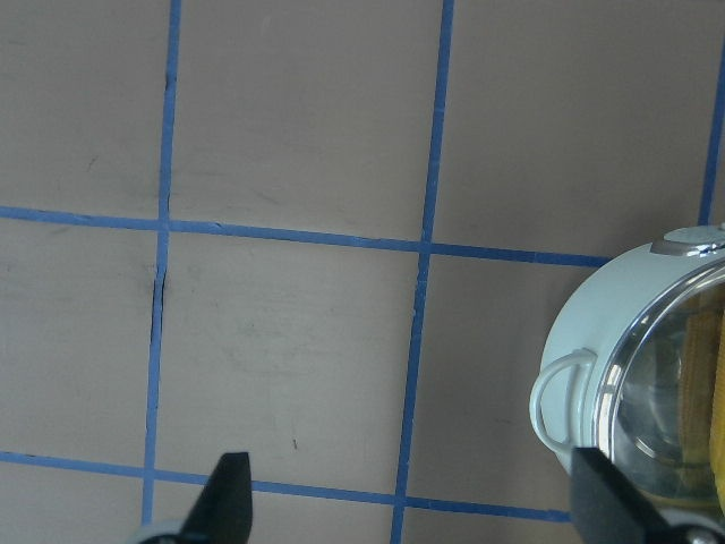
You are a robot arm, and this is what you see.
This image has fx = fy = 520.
* **measured depth of point <545, 68>:** 45.6 centimeters
* **camera range to point <477, 17>:** 45.5 centimeters
* **point <639, 362> / point <223, 319> distance:** 36.5 centimeters
* **3D distance between point <95, 274> and point <477, 17>:** 41.6 centimeters
* **3D distance between point <423, 449> and point <545, 68>:** 35.9 centimeters
